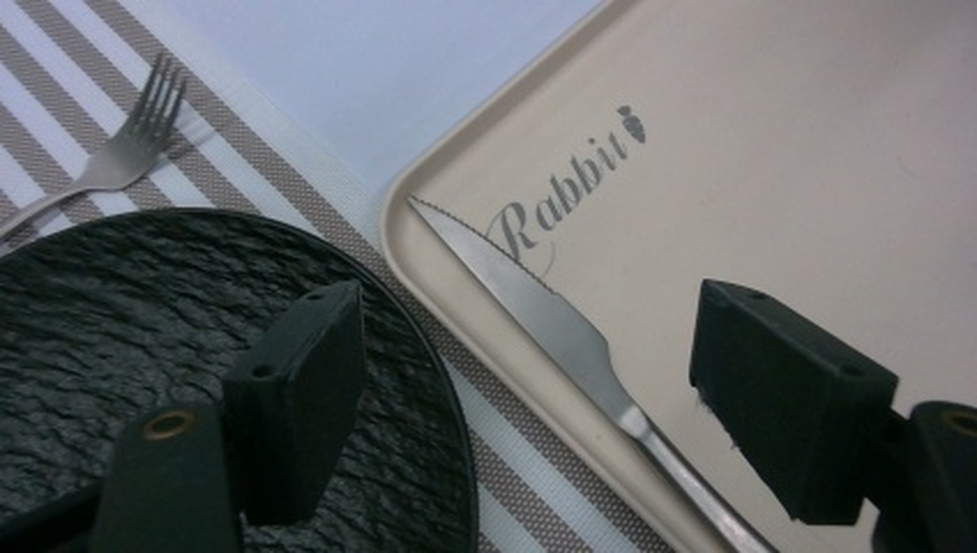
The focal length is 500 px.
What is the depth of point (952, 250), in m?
0.21
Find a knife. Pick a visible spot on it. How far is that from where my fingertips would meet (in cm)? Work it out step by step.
Where the fingertips would meet: at (533, 305), depth ≈ 11.2 cm
Knife: at (542, 314), depth ≈ 19.5 cm
Ahead = object depth - fingertip depth = 19.5 - 11.2 = 8.3 cm
Right of the fingertips ≈ 1.1 cm
Down from the fingertips ≈ 0.9 cm
Distance = sqrt(ahead^2 + right^2 + down^2) = sqrt(8.3^2 + 1.1^2 + 0.9^2) = 8.4 cm
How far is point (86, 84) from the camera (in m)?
0.22
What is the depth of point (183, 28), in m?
0.23
